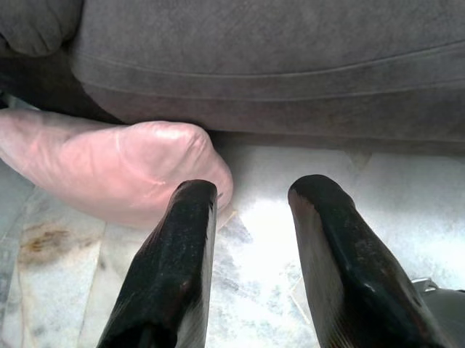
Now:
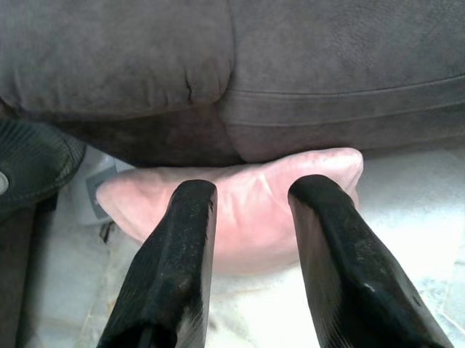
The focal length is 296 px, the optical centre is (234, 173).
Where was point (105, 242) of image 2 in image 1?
hidden
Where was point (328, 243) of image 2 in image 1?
on the gripper
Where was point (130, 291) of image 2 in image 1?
on the gripper
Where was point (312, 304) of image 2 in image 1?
on the gripper
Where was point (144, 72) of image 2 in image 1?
out of view
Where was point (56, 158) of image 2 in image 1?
out of view
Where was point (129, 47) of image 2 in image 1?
out of view
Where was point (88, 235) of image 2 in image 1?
hidden
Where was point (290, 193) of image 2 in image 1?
on the gripper
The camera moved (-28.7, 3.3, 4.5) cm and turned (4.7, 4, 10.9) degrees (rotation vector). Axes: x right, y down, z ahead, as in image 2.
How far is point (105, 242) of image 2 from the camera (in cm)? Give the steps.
Same point in image 1: hidden, so can't triangulate
Estimated depth: about 78.4 cm
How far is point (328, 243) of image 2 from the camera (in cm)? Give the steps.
Same point in image 1: it moves with the camera, so can't triangulate
Estimated depth: about 6.7 cm
